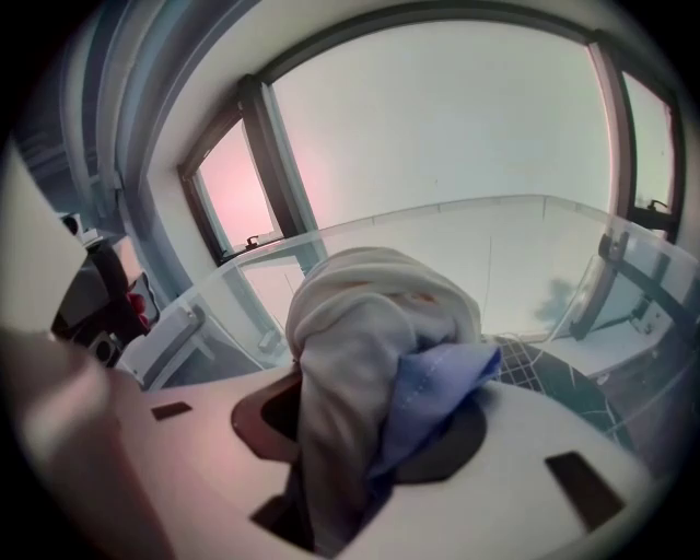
Which of these two is further from the camera: pixel (222, 255), pixel (387, 189)? Use a full sentence.
Answer: Of pixel (222, 255) and pixel (387, 189), the one farther from the camera is pixel (222, 255).
I need to know: is pixel (466, 166) nearer the camera than pixel (280, 195) is? Return a boolean.
Answer: True
Which is nearer to the camera, would you say: pixel (407, 132) or pixel (351, 238)? Use a full sentence.
Answer: When pixel (407, 132) and pixel (351, 238) are compared by distance to the camera, the closer is pixel (351, 238).
What is the distance between the camera and pixel (445, 148)? Use a full sentence.
Answer: The distance between the camera and pixel (445, 148) comes out to 47.2 cm.
